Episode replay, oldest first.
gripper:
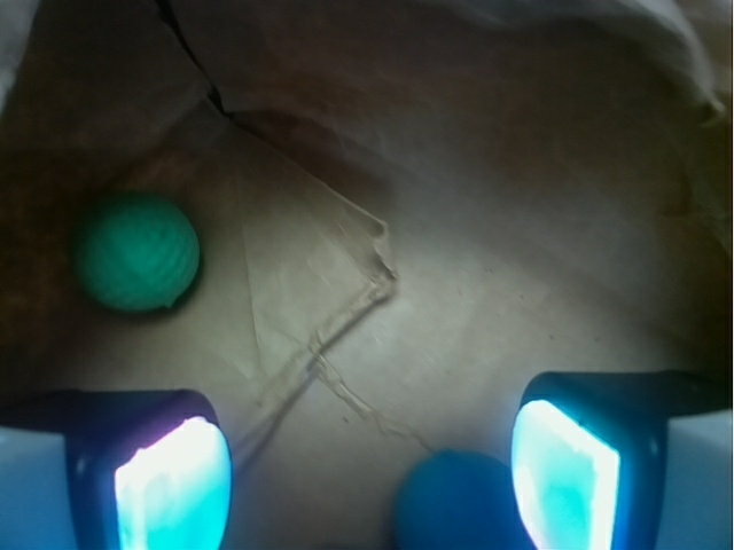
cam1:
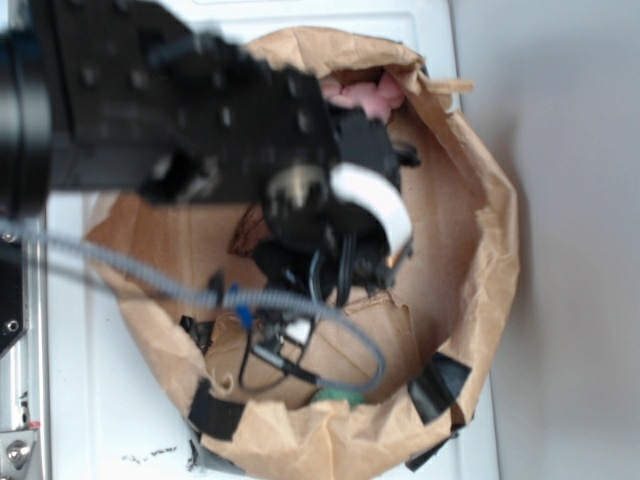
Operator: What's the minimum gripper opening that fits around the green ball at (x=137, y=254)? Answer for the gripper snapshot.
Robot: 3.8 cm
